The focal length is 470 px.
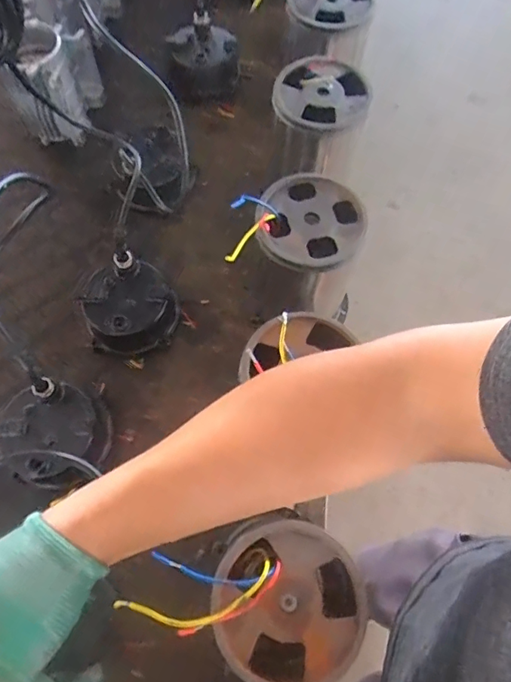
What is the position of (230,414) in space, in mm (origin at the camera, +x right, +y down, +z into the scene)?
(-16, 47, 300)

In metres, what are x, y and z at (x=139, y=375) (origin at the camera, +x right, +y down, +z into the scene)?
(-0.157, 0.047, 0.635)

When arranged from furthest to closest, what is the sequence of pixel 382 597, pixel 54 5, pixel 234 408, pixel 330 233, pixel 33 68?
pixel 54 5
pixel 33 68
pixel 382 597
pixel 330 233
pixel 234 408

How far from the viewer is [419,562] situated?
0.553 metres

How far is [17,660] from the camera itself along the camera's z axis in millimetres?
248

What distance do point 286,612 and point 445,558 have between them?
9.45 inches

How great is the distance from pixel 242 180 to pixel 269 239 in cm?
30.3

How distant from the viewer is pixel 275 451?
0.968 feet

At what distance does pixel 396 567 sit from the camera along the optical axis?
1.927ft

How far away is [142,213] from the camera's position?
70.3cm

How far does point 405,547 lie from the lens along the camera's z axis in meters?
0.598

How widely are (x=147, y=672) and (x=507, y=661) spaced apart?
0.400m

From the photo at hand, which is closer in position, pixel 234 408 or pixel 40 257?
pixel 234 408

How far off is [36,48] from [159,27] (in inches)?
16.05

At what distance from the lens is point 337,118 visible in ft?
1.814

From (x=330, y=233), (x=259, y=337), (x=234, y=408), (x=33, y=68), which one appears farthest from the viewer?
(x=33, y=68)

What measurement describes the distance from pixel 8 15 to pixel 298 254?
320 millimetres

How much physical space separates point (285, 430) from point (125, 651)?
0.378 metres

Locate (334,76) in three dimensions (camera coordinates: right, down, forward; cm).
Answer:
(9.4, -31.5, 55.8)

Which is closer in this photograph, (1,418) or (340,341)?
(340,341)

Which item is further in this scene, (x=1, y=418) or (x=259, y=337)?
(x=1, y=418)

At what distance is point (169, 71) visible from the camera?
77.2cm

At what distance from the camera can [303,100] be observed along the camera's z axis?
553 mm
